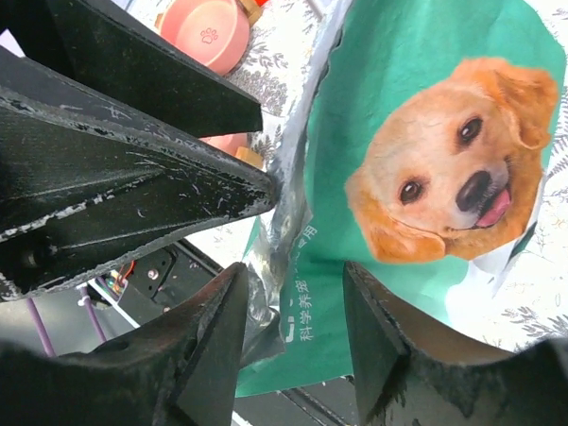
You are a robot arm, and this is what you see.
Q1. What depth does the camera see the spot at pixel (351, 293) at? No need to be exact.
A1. 13 centimetres

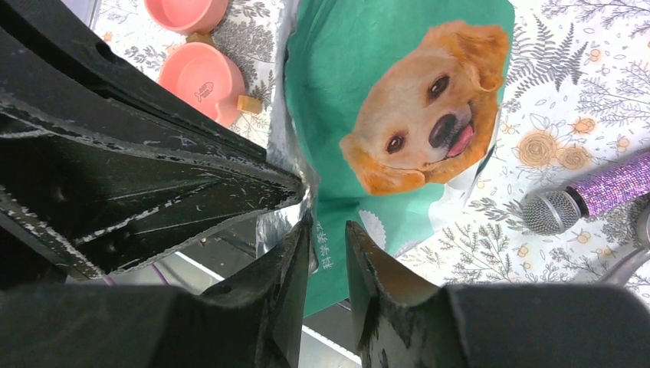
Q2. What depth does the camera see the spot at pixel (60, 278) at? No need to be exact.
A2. 11 centimetres

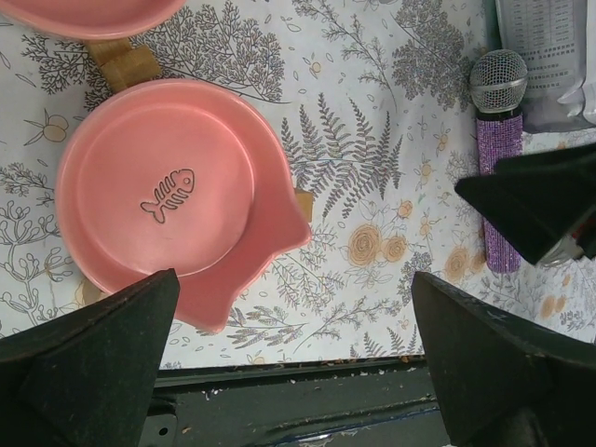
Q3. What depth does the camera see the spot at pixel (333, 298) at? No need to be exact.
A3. 36 centimetres

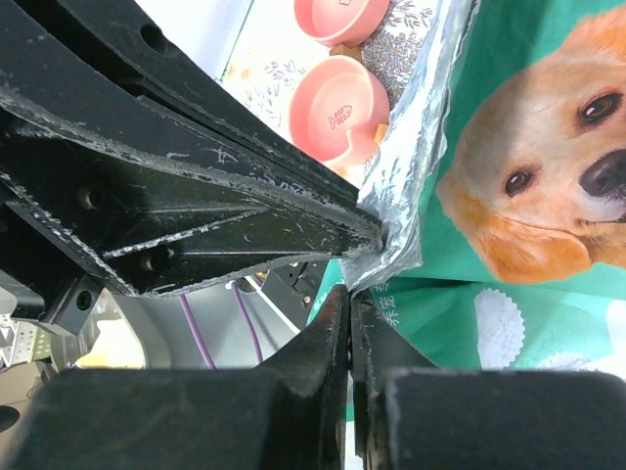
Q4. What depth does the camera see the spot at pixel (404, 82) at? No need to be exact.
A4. 49 centimetres

